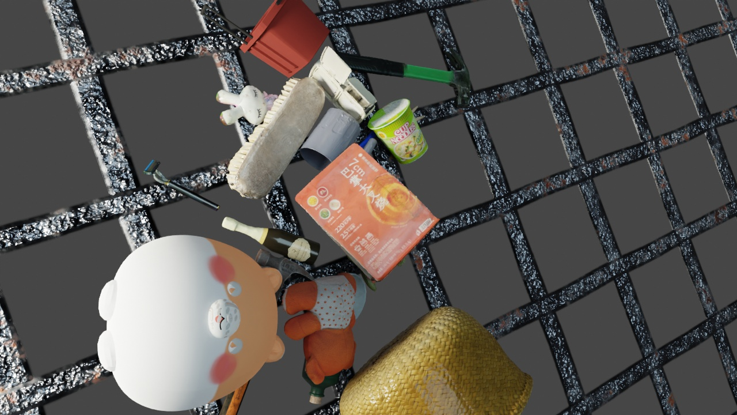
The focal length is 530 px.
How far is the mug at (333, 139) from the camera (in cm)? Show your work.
Edges: (349, 114), (311, 166)
True size ≈ 12.8 cm
Size in pixels = √((349 - 311)² + (166 - 114)²) = 64 px
Distance = focal length · true size / size in pixels = 530 · 12.8 / 64 = 106.0 cm
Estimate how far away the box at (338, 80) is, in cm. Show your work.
Edges: (316, 62), (366, 116)
True size ≈ 14.2 cm
Size in pixels = √((366 - 316)² + (116 - 62)²) = 74 px
Distance = focal length · true size / size in pixels = 530 · 14.2 / 74 = 101.7 cm
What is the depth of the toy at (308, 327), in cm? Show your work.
Edges: (320, 278), (320, 384)
True size ≈ 18.3 cm
Size in pixels = 384 - 278 = 106 px
Distance = focal length · true size / size in pixels = 530 · 18.3 / 106 = 91.5 cm
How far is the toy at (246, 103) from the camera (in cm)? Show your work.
Edges: (216, 95), (278, 97)
True size ≈ 11.9 cm
Size in pixels = √((278 - 216)² + (97 - 95)²) = 62 px
Distance = focal length · true size / size in pixels = 530 · 11.9 / 62 = 101.7 cm
